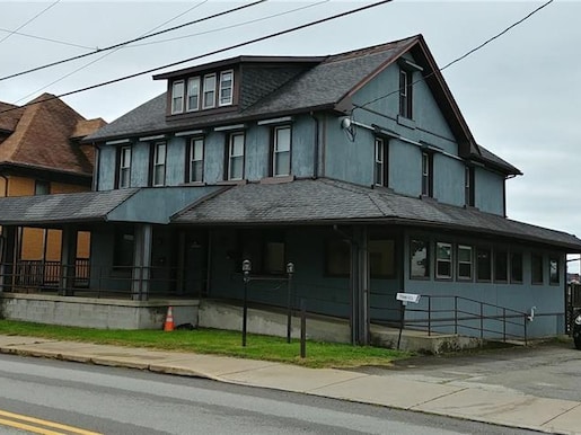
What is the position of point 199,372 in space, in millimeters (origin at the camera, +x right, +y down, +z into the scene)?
(-1727, 2931, 12763)

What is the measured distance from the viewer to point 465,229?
1884 cm

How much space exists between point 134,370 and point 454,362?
23.4 feet

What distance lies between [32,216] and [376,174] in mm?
11779

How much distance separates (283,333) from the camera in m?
19.0

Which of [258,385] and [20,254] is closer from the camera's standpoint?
[258,385]

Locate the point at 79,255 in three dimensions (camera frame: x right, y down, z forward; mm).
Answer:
(-9794, 1753, 31271)

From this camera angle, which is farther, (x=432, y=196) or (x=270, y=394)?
(x=432, y=196)

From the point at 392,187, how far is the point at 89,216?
10.5 meters

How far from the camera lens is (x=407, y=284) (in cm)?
1918

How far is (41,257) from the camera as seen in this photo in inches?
1193

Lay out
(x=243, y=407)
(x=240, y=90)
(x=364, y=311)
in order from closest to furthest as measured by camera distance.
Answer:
(x=243, y=407) < (x=364, y=311) < (x=240, y=90)

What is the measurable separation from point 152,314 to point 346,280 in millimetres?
5970

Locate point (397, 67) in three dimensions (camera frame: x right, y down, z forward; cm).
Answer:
(392, -550, 2480)

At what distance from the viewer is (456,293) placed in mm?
21508

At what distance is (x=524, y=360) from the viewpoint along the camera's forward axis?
55.5 feet

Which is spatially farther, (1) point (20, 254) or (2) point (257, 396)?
(1) point (20, 254)

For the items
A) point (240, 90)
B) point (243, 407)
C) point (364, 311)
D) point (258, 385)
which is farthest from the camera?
point (240, 90)

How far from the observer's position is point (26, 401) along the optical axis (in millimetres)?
9427

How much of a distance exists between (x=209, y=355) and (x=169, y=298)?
7286mm

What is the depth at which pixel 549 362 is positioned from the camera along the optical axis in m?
16.6

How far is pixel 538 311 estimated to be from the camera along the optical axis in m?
27.1

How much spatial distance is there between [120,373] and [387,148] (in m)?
14.1
